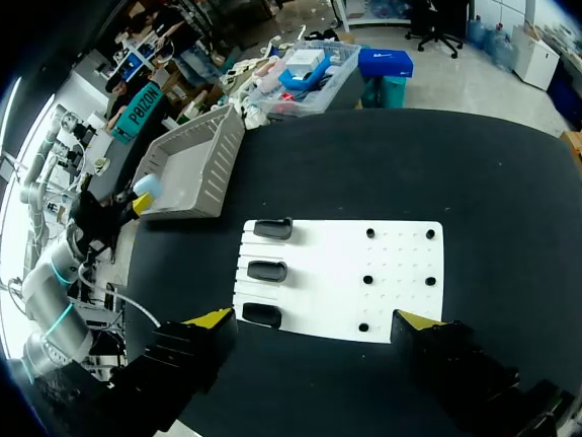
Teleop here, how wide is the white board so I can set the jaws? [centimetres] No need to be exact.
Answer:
~16 centimetres.
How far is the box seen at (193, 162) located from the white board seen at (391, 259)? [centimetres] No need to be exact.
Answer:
~50 centimetres.
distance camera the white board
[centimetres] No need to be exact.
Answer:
~26 centimetres.
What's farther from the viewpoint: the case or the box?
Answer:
The box.
